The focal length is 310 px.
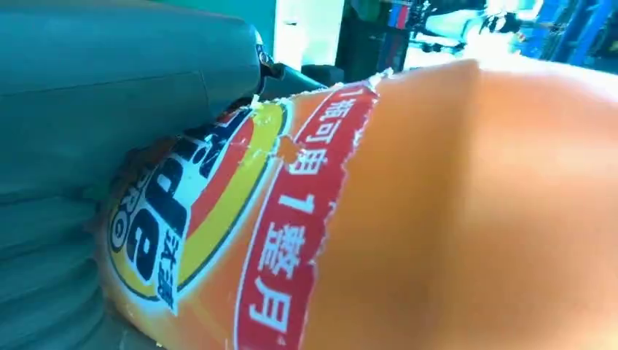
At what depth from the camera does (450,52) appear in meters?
2.764
